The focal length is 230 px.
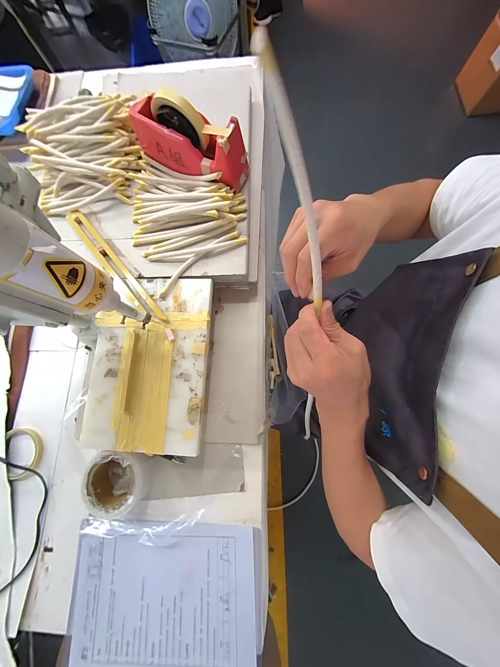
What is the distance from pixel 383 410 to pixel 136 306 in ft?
1.341

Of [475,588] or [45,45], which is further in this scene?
[45,45]

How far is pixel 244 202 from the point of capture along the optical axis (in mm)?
441

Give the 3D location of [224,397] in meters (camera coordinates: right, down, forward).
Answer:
(-0.048, 0.120, 0.428)

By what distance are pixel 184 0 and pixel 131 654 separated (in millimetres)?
2012

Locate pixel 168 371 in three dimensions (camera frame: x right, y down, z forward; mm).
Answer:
(-139, 65, 387)

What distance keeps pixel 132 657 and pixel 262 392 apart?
44.2cm

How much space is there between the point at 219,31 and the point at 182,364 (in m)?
1.625

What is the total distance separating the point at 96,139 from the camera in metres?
0.430

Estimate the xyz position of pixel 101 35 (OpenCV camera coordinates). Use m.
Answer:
(-0.839, -1.676, 1.281)

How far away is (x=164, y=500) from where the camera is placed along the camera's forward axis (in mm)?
398

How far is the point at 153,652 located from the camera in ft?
1.147

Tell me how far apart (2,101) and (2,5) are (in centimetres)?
114.5

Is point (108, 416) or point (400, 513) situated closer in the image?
point (400, 513)

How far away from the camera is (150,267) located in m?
0.429

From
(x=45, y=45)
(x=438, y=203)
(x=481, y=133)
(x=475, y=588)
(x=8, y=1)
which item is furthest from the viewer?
(x=481, y=133)

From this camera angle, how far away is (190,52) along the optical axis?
3.444 feet

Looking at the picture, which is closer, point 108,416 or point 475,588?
point 475,588

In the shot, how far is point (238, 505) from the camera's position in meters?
0.385

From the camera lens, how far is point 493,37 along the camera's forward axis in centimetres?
112.3

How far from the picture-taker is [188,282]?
41.5 centimetres

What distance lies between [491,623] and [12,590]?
64.6 cm

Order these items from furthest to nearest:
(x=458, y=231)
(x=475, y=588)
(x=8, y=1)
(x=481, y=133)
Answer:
1. (x=481, y=133)
2. (x=8, y=1)
3. (x=458, y=231)
4. (x=475, y=588)
